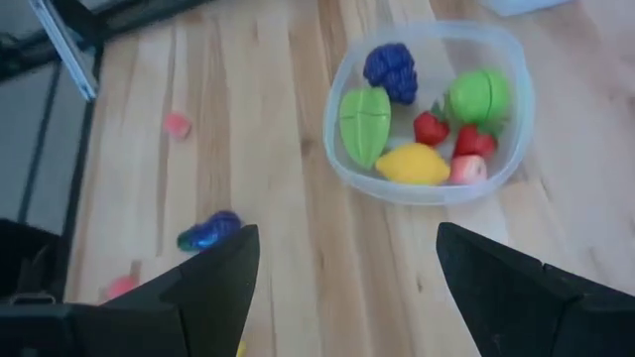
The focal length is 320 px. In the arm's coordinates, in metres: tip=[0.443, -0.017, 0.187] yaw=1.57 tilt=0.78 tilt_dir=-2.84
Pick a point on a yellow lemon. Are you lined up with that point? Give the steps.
Yellow lemon: at (412, 164)
Spot straight below the gripper: (392, 279)
Error right in the picture ≈ 0.026 m
Error up in the picture ≈ 0.088 m
Picture right, in the arm's axes = (cos(yaw), sin(yaw)) = (cos(1.57), sin(1.57)) = (0.001, 1.000)
Picture up, in the arm's axes = (-sin(yaw), cos(yaw)) = (-1.000, 0.001)
Move = error right × picture right + error up × picture up = 0.026 × (0.001, 1.000) + 0.088 × (-1.000, 0.001) = (-0.088, 0.026) m
Target = tip + move = (0.443, -0.017) + (-0.088, 0.026) = (0.355, 0.009) m
Distance to move = √((-0.088)² + 0.026²) = 0.092 m
Lined up (within 0.02 m)? 0.092 ≥ 0.02, so no
